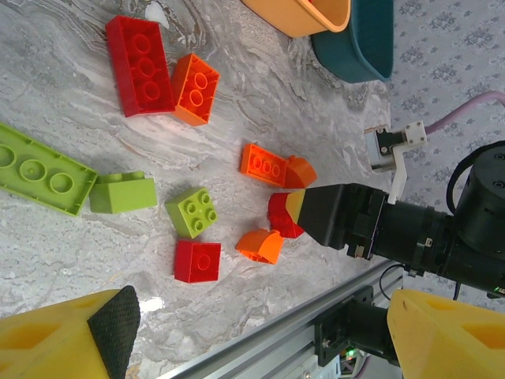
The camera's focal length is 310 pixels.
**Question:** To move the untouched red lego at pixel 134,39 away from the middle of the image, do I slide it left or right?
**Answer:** left

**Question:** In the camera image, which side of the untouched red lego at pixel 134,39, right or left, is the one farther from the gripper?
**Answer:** left

